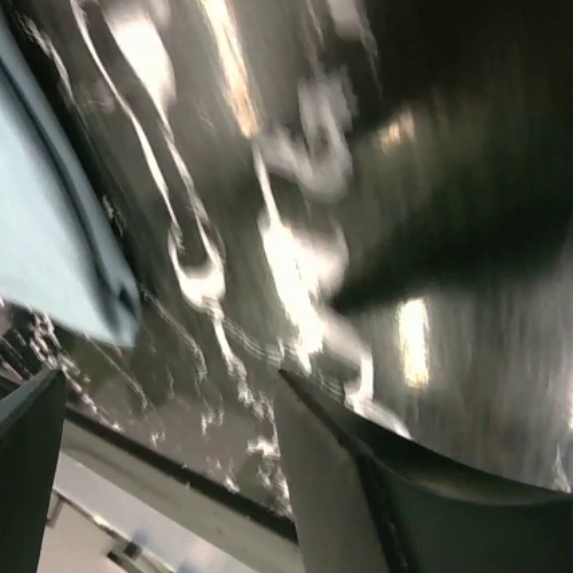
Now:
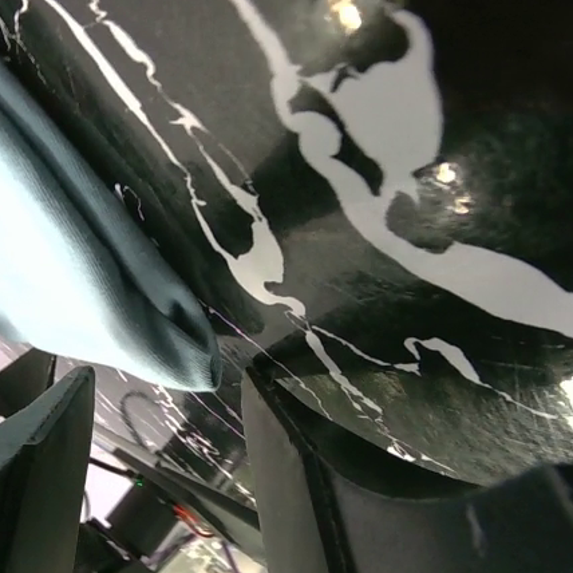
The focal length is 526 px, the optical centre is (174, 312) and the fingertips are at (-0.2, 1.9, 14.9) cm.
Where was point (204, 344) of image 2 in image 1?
[135, 315]
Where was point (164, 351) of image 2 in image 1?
[105, 317]
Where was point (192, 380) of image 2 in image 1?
[122, 339]
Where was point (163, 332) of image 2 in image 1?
[112, 306]
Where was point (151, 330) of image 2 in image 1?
[105, 304]
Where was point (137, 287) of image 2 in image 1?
[102, 275]
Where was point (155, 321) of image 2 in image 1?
[109, 299]
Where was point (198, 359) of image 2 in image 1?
[130, 325]
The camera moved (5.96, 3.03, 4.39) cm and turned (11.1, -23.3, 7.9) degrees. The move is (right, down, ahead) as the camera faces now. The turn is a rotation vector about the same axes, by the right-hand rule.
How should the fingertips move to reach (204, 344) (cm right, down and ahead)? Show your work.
Match in image 1: (135, 315)
Lens distortion: small
Corrected for the turn = (135, 315) rotated by (-11.1, 23.3, -7.9) degrees = (366, 413)
Shift in x = 366 − 204 = 162 px
Pixels from centre = 366 − 174 = 192 px
Depth = (focal length × move right − pixels from centre × move ahead) ÷ shift = (526 × 5.96 − 192 × 4.39) ÷ 162 = (3134.96 − 842.88) ÷ 162 = 2292.08 ÷ 162 = 14.1 cm
Right of the camera = (x − centre x) × depth ÷ focal length = (204 − 174) × 14.1 ÷ 526 = 0.8 cm
Down from the camera = (y − centre y) × depth ÷ focal length = (344 − 312) × 14.1 ÷ 526 = 0.9 cm
Offset = (right, down, depth) − fingertips = (0.8, 0.9, 14.1) − (-0.2, 1.9, 14.9) = (1.0, -1.0, -0.8) cm
Between the fingers? maybe
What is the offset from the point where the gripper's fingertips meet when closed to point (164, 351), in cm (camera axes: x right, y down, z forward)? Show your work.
Match in image 1: (105, 317)
Lens distortion: small
Corrected for the turn = (105, 317) rotated by (-11.1, 23.3, -7.9) degrees = (333, 418)
Shift in x = 333 − 164 = 169 px
Pixels from centre = 333 − 174 = 159 px
Depth = (focal length × move right − pixels from centre × move ahead) ÷ shift = (526 × 5.96 − 159 × 4.39) ÷ 169 = (3134.96 − 698.01) ÷ 169 = 2436.95 ÷ 169 = 14.4 cm
Right of the camera = (x − centre x) × depth ÷ focal length = (164 − 174) × 14.4 ÷ 526 = -0.3 cm
Down from the camera = (y − centre y) × depth ÷ focal length = (351 − 312) × 14.4 ÷ 526 = 1.1 cm
Offset = (right, down, depth) − fingertips = (-0.3, 1.1, 14.4) − (-0.2, 1.9, 14.9) = (-0.1, -0.8, -0.5) cm
Between the fingers? yes
